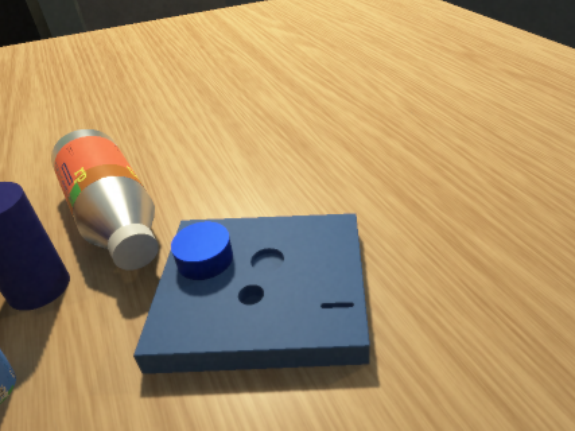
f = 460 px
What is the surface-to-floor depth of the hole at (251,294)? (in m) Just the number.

0.01

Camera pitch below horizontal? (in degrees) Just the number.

40

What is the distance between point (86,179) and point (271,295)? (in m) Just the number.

0.17

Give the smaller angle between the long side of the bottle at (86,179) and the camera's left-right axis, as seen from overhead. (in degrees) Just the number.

59

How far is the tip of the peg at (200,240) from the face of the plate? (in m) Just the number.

0.02

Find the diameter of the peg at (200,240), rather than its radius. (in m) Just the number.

0.04

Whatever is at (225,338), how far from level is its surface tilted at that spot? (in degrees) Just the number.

0

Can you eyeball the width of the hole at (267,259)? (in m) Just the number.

0.02

